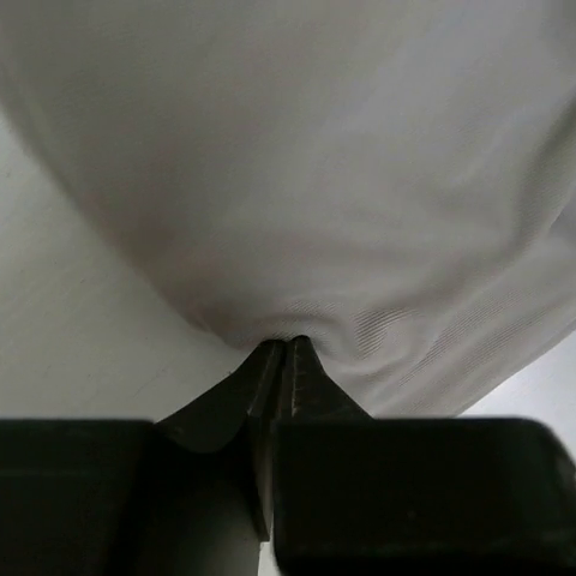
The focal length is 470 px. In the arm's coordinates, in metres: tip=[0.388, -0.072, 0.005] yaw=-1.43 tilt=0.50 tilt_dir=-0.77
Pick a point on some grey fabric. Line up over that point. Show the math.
Grey fabric: pixel (419, 185)
Where the gripper would land: (284, 345)
Error right in the picture ≈ 0.045 m
Error up in the picture ≈ 0.045 m
Picture right, in the arm's axes = (cos(yaw), sin(yaw)) = (cos(-1.43), sin(-1.43)) = (0.140, -0.990)
Picture up, in the arm's axes = (-sin(yaw), cos(yaw)) = (0.990, 0.140)
Move = error right × picture right + error up × picture up = 0.045 × (0.140, -0.990) + 0.045 × (0.990, 0.140) = (0.051, -0.038) m
New position = tip + move = (0.388, -0.072) + (0.051, -0.038) = (0.439, -0.110) m
Length of the move = √(0.051² + (-0.038)²) = 0.064 m
Already lined up (within 0.02 m)? 0.064 ≥ 0.02, so no
